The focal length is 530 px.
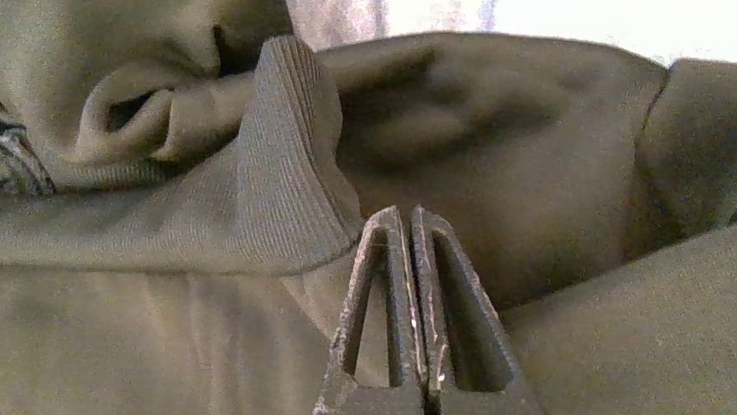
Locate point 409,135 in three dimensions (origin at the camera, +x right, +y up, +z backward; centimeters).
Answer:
(1.4, 2.5, -18.8)

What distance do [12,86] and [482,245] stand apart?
16.9cm

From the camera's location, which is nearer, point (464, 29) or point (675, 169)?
point (675, 169)

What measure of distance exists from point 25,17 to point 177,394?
13.8 cm

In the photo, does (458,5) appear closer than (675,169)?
No

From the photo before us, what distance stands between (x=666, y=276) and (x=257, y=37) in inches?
5.78

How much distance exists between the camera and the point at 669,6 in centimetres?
20.1

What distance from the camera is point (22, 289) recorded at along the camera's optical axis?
22.1 cm

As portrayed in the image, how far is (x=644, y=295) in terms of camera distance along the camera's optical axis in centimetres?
12.6

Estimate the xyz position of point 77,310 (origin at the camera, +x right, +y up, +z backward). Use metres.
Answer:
(-0.121, -0.043, -0.213)

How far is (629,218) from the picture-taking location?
0.161m

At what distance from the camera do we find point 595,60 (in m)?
0.169

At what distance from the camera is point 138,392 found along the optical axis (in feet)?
0.642

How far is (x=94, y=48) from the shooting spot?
175 millimetres

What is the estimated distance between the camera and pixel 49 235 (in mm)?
206

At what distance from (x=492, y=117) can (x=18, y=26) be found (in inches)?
6.26
